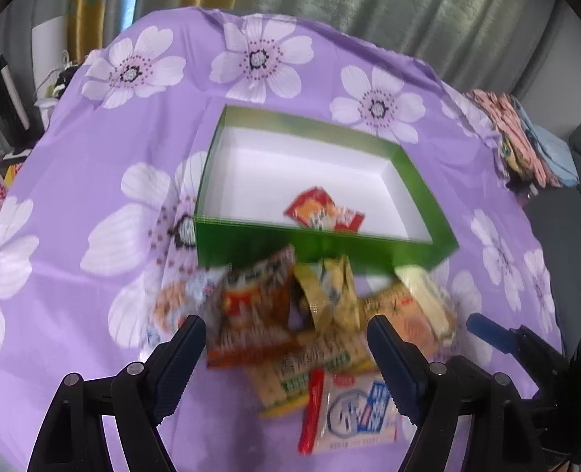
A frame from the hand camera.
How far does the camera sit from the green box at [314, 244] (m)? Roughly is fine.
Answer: Its depth is about 0.20 m.
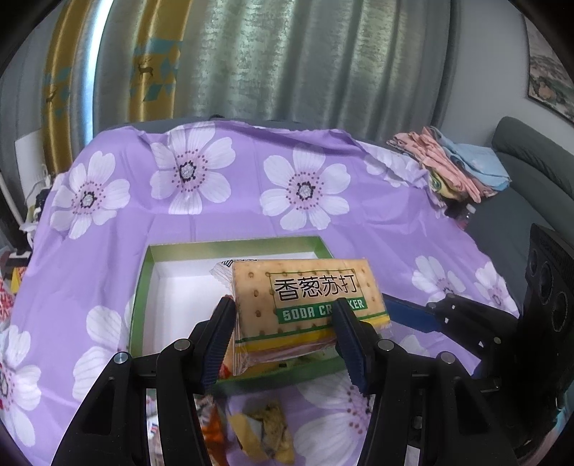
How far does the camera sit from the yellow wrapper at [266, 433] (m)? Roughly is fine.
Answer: Its depth is about 0.14 m.
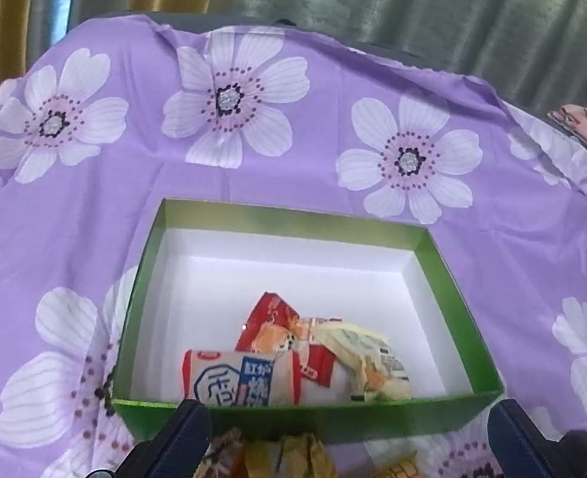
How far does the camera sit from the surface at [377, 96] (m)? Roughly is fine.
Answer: Its depth is about 0.54 m.
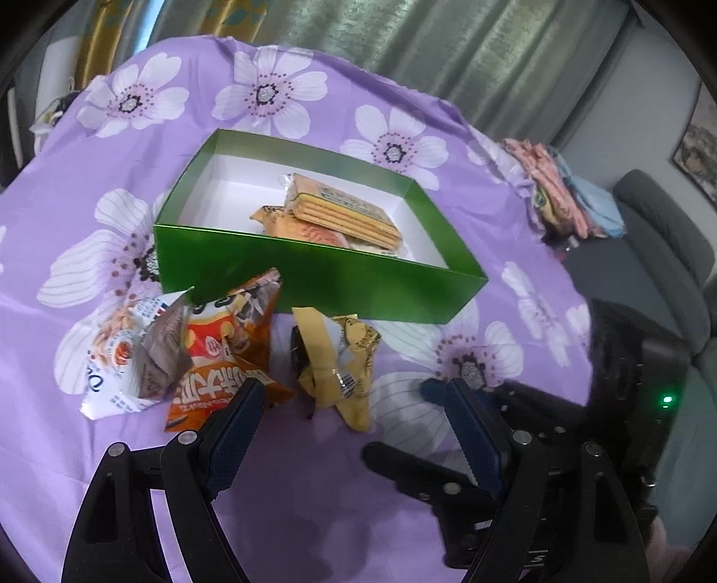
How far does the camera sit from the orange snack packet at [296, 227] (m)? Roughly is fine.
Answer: Its depth is about 0.20 m.
